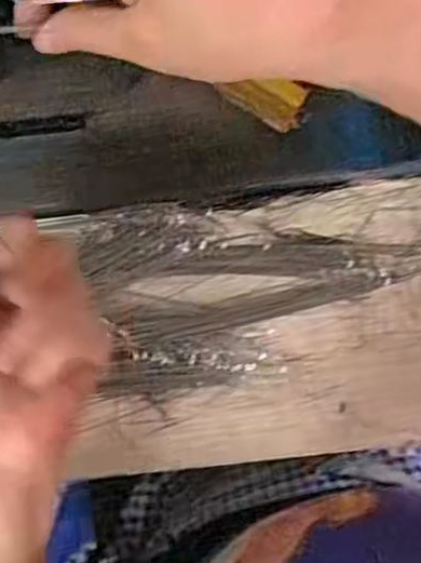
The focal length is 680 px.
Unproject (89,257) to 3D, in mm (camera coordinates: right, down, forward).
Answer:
(-75, -15, 418)

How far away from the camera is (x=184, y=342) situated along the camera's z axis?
421 millimetres

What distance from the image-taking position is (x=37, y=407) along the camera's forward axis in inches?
11.75

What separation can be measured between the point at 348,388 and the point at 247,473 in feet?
0.267

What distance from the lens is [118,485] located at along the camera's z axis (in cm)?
47.7

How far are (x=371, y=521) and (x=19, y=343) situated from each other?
0.166m

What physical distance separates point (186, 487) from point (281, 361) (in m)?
0.102

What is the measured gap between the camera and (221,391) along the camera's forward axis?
42.0 centimetres

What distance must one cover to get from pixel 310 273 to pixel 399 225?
65 mm

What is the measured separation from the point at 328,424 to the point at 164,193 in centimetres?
17.1

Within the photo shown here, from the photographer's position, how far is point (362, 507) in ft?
1.022

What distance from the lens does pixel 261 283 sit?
0.429m

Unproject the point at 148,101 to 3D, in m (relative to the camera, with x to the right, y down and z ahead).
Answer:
(-0.036, -0.105, 0.389)

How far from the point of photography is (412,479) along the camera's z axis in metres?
0.411

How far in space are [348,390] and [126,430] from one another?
0.444 feet

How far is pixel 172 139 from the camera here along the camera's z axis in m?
0.404

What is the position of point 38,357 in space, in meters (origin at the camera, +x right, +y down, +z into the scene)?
(-0.073, 0.032, 0.293)

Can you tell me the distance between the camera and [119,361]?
41.7cm
